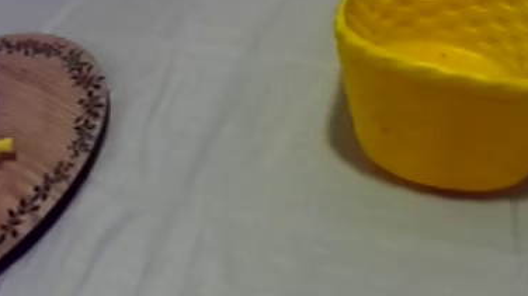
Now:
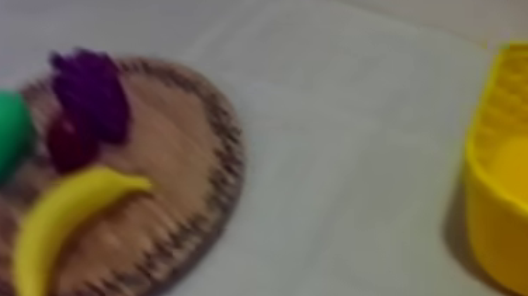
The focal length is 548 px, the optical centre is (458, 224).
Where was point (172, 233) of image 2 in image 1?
[36, 186]
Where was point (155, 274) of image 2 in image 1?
[19, 229]
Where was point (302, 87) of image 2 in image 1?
[166, 33]
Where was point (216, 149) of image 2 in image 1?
[79, 99]
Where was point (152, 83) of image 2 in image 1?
[13, 56]
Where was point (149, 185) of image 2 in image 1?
[11, 145]
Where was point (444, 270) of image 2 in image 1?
[334, 173]
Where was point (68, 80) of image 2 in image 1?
out of view
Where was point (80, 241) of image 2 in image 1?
out of view
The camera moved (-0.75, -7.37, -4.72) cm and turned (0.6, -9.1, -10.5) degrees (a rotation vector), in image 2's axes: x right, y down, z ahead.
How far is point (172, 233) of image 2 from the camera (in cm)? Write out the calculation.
In image 1: (36, 186)
Lens distortion: too large to triangulate
Estimated depth: about 36.3 cm
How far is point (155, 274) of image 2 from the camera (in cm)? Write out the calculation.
In image 1: (19, 229)
Lens distortion: too large to triangulate
Estimated depth: about 33.9 cm
